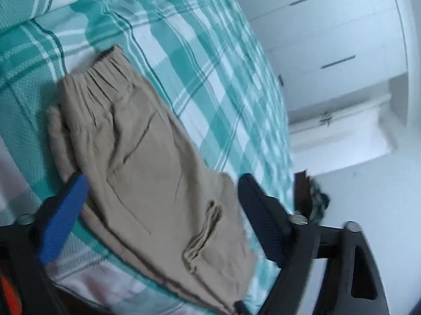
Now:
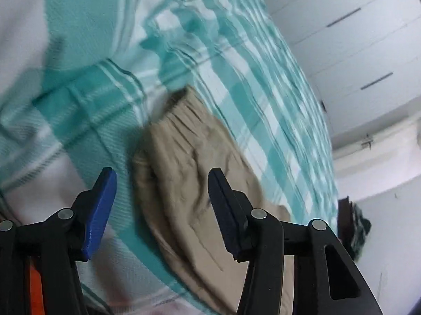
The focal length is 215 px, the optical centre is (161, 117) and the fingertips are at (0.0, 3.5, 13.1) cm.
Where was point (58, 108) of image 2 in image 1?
out of view
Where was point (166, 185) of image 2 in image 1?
[77, 135]
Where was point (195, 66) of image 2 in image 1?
[129, 28]
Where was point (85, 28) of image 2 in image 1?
out of view
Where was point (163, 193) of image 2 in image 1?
[74, 143]
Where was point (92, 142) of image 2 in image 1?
[7, 97]
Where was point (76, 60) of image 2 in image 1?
out of view
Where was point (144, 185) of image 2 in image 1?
[56, 136]
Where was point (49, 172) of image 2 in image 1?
out of view
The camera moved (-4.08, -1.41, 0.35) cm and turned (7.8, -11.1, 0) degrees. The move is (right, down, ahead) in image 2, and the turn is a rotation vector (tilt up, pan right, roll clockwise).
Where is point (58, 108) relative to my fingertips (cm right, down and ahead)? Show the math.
Match in image 1: out of view, so can't triangulate
Depth by eye ≈ 14.8 cm
Right of the camera ≈ -7.7 cm
Down from the camera ≈ -0.7 cm
From the fingertips = (right, down, depth) - fingertips = (-7.7, -0.7, 14.8) - (0.0, 3.5, 13.1) = (-7.7, -4.2, 1.7) cm
Is that point where the fingertips would close? no
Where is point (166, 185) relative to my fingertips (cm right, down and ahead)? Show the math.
Match in image 1: (77, 135)
Lens distortion: too large to triangulate
Depth by eye ≈ 16.0 cm
Right of the camera ≈ 0.4 cm
Down from the camera ≈ 5.3 cm
From the fingertips = (right, down, depth) - fingertips = (0.4, 5.3, 16.0) - (0.0, 3.5, 13.1) = (0.4, 1.8, 2.9) cm
Is that point where the fingertips would close? no
